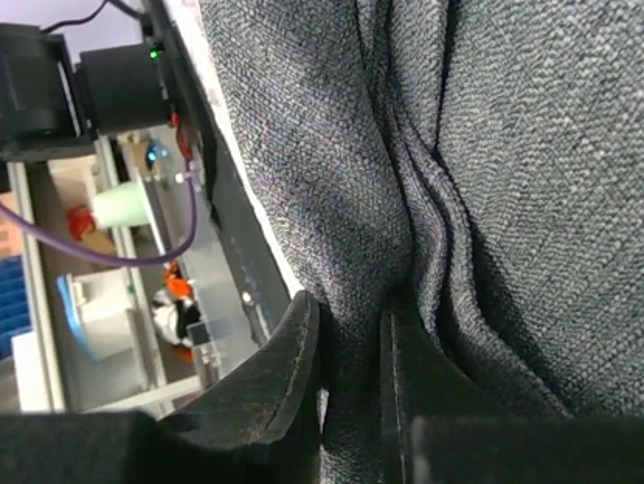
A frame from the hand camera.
- how far away is the spot at pixel column 430, row 247 from the camera in this shot
In mm, please. Leave out the unit.
= 122
- More than 300 mm between the camera and the spot at pixel column 210, row 148?
= Yes
- I want to know how far the spot at pixel column 536, row 50 is from the camera. In mm, please. Leave out the unit.
= 86
- does the camera sit more than 1000 mm from the spot at pixel column 162, row 315
= Yes
- How distant is the spot at pixel column 430, row 247 from the spot at pixel column 210, row 148 (mm)? Leave out the unit.
= 317
- What is the direct line distance between the spot at pixel column 176, row 55 and the spot at pixel column 557, row 114 (mm)? Leave out the unit.
= 399
- Ranking the spot at pixel column 432, row 157 and the spot at pixel column 176, row 55 by distance from the camera, which comes out farther?
= spot at pixel column 176, row 55
- Depth estimate for the spot at pixel column 557, row 114, please. In mm, please. Leave out the unit.
= 85
